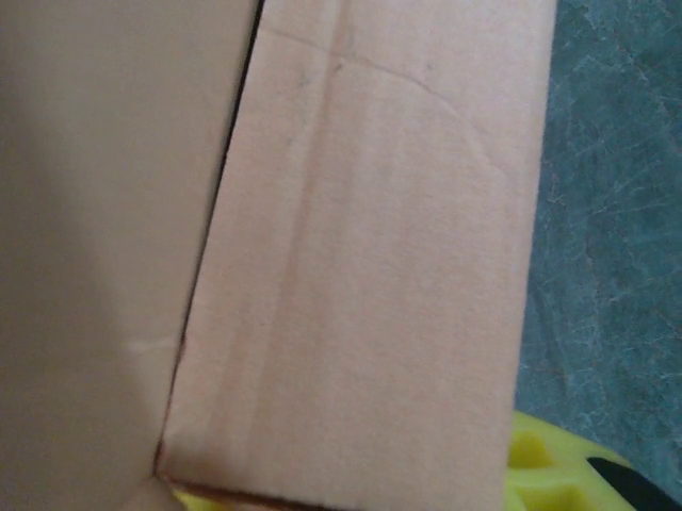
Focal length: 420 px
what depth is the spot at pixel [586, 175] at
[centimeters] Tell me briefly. Approximately 25.4 cm.
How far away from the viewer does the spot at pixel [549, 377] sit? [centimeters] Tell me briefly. About 23.1 cm from the camera.
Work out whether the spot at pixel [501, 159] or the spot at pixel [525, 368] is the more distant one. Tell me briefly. The farther one is the spot at pixel [525, 368].
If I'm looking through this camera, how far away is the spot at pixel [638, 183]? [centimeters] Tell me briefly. Roughly 22.7 cm.
